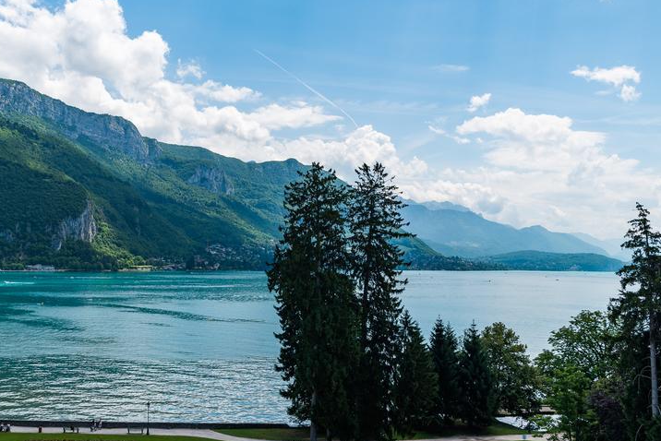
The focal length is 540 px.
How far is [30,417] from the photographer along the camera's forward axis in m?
59.9

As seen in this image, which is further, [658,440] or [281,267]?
[281,267]

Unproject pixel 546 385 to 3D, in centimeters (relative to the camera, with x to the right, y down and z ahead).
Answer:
(2494, 1922, 6636)

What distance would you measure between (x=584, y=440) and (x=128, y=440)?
3445cm

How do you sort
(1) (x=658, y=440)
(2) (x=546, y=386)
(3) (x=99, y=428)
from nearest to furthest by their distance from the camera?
(1) (x=658, y=440) < (3) (x=99, y=428) < (2) (x=546, y=386)

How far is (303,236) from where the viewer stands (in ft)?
138

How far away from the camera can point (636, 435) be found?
3093 centimetres

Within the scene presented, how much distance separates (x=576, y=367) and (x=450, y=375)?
11.5 meters

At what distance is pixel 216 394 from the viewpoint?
77.4 m

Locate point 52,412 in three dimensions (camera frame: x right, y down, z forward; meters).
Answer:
(-33.49, 23.21, 62.98)

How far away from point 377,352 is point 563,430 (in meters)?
14.1

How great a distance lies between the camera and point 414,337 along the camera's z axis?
46201 mm

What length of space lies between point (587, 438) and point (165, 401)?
52743 mm

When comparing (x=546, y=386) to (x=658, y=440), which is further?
(x=546, y=386)

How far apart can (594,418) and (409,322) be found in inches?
586

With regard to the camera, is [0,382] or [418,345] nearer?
[418,345]

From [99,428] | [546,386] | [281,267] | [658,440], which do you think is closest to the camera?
[658,440]

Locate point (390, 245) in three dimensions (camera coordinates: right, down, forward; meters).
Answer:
(4.81, 2.10, 45.14)

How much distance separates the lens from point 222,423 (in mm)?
52795

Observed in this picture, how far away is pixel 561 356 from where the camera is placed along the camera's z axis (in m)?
62.7

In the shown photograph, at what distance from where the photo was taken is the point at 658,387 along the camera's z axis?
31089 millimetres

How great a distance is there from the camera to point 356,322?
1719 inches

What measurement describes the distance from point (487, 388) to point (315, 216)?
2781 cm
